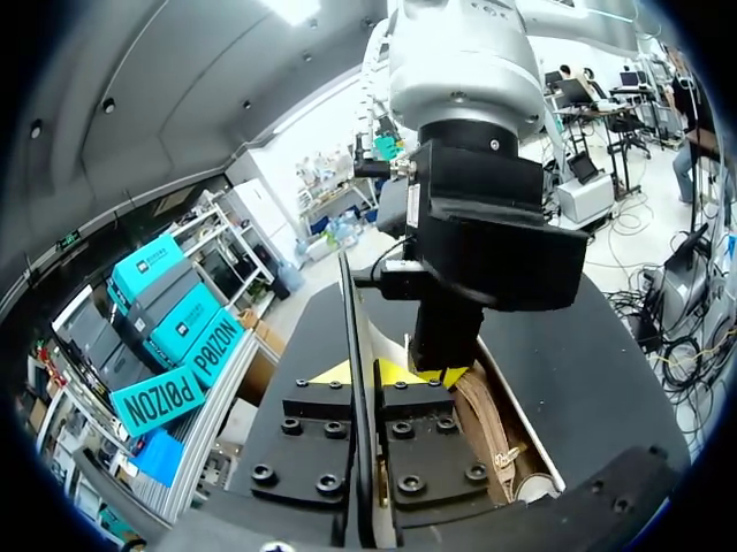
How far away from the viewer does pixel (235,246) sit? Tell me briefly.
Maybe 3.47 metres.
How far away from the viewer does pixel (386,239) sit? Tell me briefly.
Maybe 3.35 metres.
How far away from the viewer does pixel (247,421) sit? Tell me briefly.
Maybe 0.98 metres.
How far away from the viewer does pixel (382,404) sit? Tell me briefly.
Maybe 0.08 metres.
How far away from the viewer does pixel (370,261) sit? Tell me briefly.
Maybe 3.03 metres.
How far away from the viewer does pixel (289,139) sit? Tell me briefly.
Maybe 4.48 metres.
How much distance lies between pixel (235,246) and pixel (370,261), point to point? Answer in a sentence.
It's about 2.21 metres.
